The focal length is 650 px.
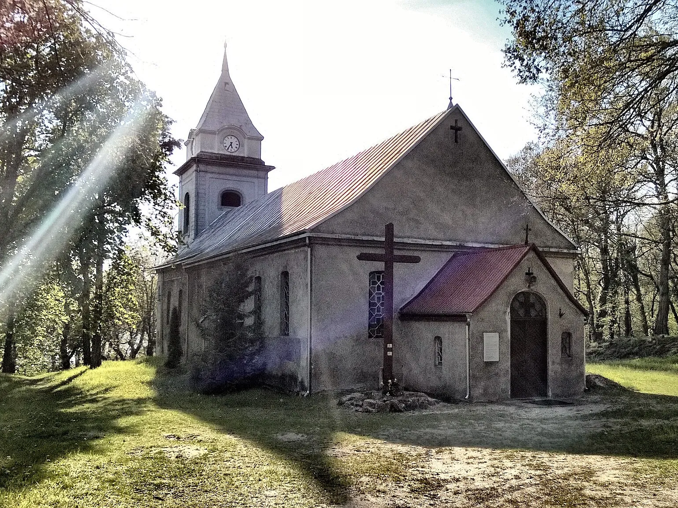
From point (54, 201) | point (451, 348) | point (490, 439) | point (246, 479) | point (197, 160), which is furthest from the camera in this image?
point (197, 160)

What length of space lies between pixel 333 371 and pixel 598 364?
15433 mm

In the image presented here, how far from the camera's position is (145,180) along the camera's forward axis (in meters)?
22.6

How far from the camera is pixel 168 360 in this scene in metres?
27.3

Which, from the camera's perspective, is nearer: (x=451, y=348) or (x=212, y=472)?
(x=212, y=472)

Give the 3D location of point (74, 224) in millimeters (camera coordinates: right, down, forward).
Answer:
(-8404, -956, 20843)

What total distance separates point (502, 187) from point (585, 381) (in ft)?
21.5

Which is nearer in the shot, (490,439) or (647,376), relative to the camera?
(490,439)

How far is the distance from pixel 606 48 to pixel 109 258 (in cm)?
1706

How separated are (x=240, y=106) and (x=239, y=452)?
26607 mm

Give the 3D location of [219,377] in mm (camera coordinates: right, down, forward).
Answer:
(-3462, 3572, 18793)

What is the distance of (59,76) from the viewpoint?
9668 mm

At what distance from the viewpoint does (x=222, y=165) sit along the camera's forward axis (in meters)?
33.9

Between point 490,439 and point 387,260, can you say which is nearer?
point 490,439

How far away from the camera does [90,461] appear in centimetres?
931

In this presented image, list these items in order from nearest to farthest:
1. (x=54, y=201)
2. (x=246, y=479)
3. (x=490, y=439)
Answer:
(x=246, y=479) < (x=490, y=439) < (x=54, y=201)

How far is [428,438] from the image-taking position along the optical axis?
11603 millimetres

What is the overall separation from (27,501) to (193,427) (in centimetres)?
593

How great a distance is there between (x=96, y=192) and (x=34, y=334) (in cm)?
1537

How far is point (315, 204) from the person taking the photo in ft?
69.6

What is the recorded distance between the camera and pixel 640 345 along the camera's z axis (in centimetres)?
2877

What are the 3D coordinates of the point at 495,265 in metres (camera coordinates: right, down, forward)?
(4.26, 0.30, 17.45)

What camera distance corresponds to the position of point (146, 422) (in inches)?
528
